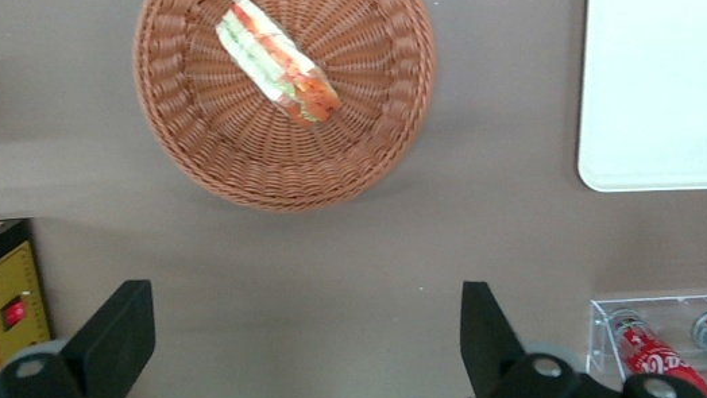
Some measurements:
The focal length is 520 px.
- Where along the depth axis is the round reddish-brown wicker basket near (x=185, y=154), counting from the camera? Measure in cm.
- 52.4cm.
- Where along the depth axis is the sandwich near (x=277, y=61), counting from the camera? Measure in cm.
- 44.8cm.
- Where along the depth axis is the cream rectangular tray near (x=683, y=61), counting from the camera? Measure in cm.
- 56.2cm.
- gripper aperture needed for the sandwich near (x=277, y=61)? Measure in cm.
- 4.8cm.
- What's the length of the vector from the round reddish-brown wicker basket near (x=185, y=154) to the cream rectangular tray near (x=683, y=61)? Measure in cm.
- 53.5cm.
